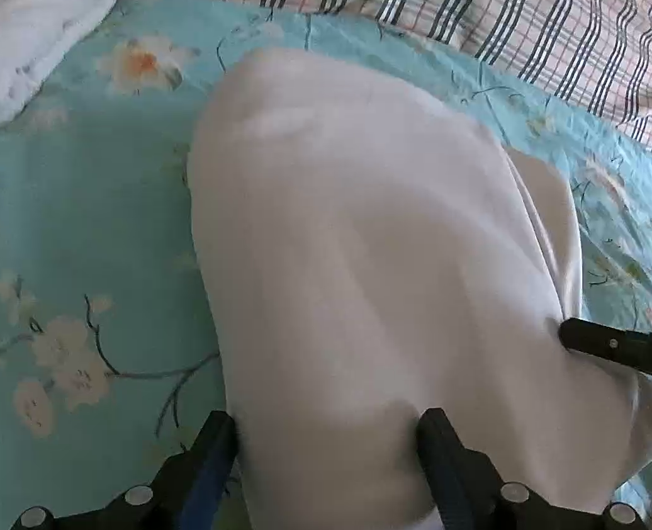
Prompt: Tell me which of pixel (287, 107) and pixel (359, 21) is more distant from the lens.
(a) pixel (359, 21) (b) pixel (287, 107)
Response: a

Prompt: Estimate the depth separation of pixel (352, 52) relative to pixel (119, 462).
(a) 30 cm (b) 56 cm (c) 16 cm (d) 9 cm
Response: a

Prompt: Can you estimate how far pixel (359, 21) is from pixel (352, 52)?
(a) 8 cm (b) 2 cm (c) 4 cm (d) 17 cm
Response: a

